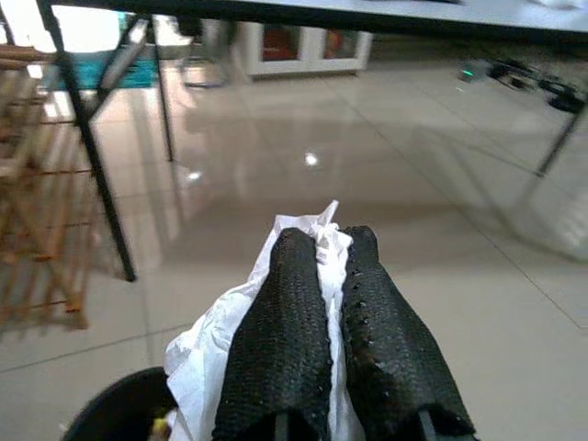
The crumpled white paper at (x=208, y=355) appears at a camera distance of 8.3 centimeters.
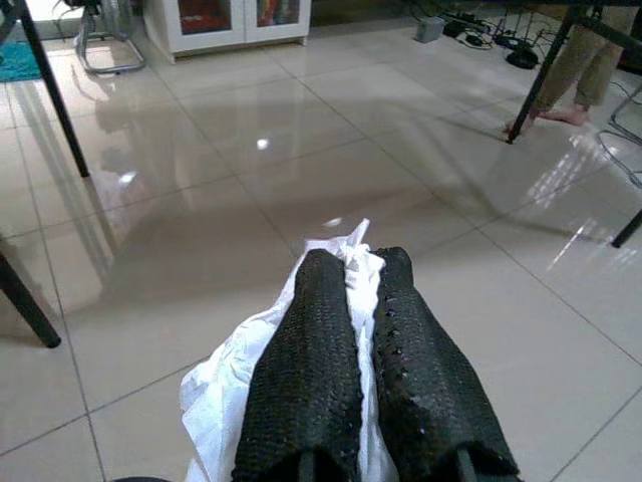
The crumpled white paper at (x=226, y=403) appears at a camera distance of 7.9 centimeters.
